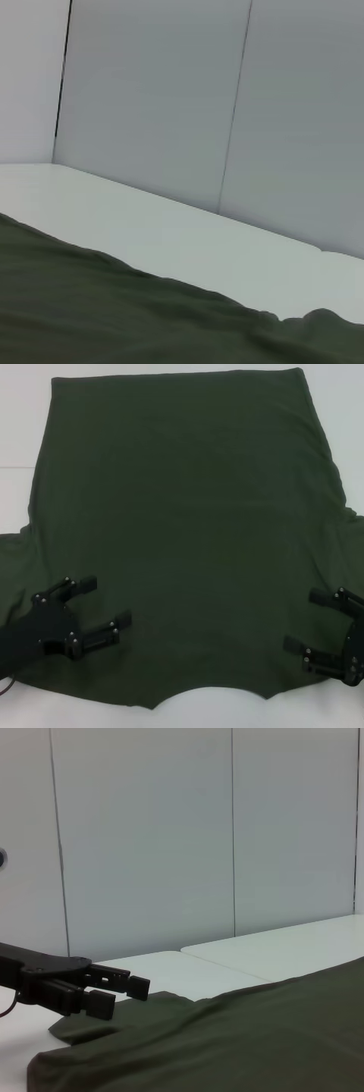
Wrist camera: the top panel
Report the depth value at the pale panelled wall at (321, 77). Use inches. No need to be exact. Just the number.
37
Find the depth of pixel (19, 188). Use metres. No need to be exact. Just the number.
1.02
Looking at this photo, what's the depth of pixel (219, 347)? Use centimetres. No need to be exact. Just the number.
53
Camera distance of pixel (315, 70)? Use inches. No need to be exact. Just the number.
37
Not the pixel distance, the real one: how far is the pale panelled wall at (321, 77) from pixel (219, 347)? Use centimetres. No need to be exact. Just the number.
52
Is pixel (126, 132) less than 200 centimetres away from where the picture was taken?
yes
